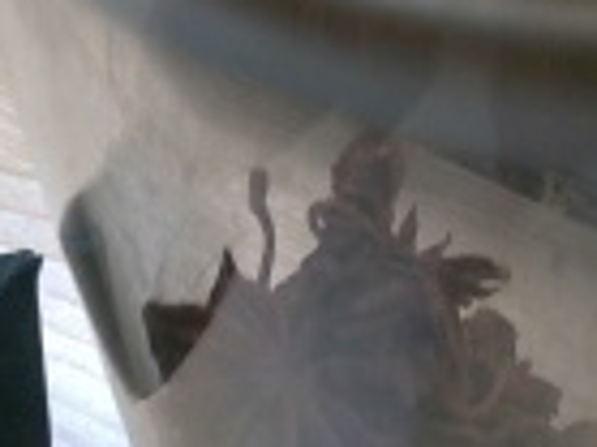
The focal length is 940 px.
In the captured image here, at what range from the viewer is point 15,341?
89mm

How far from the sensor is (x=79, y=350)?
0.189m

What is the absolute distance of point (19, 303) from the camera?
0.090 m

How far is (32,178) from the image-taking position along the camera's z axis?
8.53 inches

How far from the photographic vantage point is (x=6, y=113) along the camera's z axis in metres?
0.228
